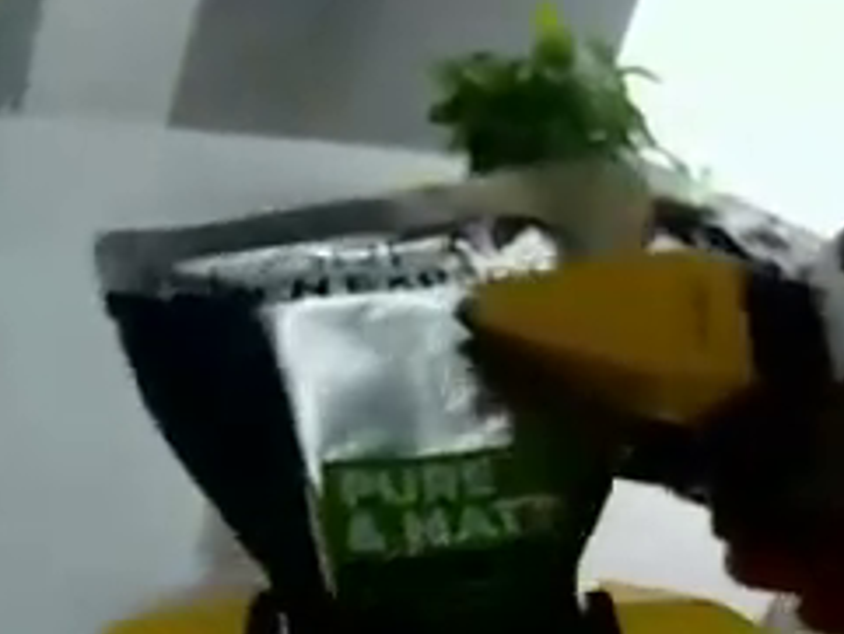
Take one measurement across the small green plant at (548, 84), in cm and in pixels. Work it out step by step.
Real size ≈ 31.5 cm
Endpoints: (440, 93), (640, 78)
Size in the image = √((640 - 440)² + (93 - 78)²) = 201 px
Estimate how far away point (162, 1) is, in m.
2.747
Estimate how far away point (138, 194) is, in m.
0.877
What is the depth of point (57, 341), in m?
0.514
